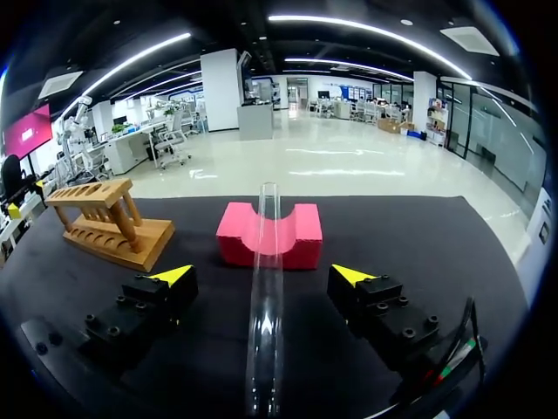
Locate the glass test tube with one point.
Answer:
(265, 298)

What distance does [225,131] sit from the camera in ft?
15.491

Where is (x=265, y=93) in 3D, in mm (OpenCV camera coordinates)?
(-67, -3490, 5149)

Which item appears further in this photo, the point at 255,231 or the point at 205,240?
the point at 205,240

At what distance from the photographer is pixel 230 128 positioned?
15.310 feet

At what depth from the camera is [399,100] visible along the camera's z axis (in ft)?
14.554

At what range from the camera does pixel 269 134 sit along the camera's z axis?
11.983 feet

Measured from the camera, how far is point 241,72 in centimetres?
408.8

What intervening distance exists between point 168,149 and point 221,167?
1.252m

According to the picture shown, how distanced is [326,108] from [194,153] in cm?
452.7

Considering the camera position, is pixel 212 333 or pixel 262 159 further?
pixel 262 159

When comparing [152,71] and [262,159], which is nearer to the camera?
[262,159]

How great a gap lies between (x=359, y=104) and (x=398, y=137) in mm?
1978

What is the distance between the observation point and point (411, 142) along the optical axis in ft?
12.048

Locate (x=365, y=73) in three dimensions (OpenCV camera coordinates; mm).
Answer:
(3538, -4672, 4716)

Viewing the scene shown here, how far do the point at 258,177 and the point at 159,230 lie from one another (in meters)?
2.074

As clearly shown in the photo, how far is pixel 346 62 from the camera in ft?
14.097

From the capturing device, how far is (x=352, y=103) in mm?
5145

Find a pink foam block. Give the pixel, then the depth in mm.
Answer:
[268,234], 151 mm
